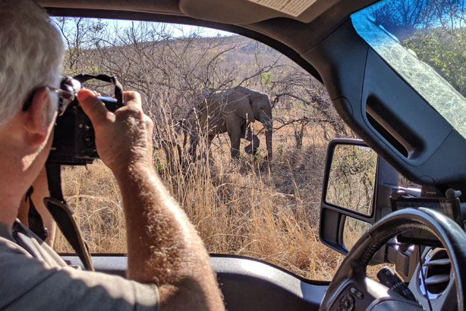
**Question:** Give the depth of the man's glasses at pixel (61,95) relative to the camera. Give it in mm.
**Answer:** 1045 millimeters

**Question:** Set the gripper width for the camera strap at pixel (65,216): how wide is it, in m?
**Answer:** 0.037 meters

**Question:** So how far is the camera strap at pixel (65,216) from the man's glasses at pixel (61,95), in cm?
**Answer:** 27.5 centimeters

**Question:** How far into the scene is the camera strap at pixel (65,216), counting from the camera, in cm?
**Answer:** 122.4 centimeters

